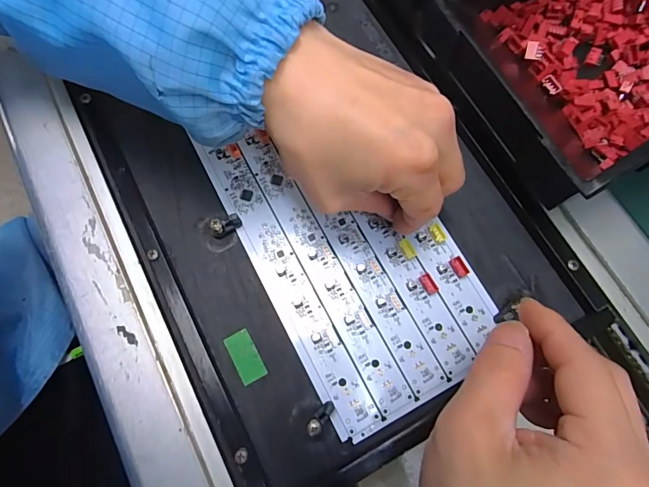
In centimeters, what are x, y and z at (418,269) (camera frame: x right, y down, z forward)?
(5.9, 1.7, 25.0)

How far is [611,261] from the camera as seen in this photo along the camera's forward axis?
9.65 inches

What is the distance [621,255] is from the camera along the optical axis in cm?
24.6

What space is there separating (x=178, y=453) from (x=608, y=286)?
268mm

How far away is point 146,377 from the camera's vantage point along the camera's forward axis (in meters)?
0.223

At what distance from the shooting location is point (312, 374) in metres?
0.233

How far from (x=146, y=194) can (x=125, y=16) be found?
0.132 meters

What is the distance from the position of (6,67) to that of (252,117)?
22.3cm

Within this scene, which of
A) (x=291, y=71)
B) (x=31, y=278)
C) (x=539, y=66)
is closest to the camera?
(x=291, y=71)

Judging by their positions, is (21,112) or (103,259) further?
(21,112)

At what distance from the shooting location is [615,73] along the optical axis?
0.896ft

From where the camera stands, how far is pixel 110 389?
0.221 metres

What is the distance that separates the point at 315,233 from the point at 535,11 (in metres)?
0.220

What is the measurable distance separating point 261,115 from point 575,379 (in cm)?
16.5

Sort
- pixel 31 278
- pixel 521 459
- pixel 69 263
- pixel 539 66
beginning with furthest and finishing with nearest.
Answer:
pixel 31 278 → pixel 539 66 → pixel 69 263 → pixel 521 459

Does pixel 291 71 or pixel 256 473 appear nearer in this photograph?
pixel 291 71

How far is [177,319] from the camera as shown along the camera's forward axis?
232 mm

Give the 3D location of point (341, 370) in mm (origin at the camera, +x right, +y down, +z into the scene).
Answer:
(10, 75, 234)

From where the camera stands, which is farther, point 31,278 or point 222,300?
point 31,278

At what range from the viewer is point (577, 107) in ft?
0.851

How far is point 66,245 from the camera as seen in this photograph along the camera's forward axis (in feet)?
0.797

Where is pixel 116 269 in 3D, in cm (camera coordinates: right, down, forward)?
(-12.6, 1.6, 24.0)

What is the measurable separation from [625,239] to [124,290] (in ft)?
1.016
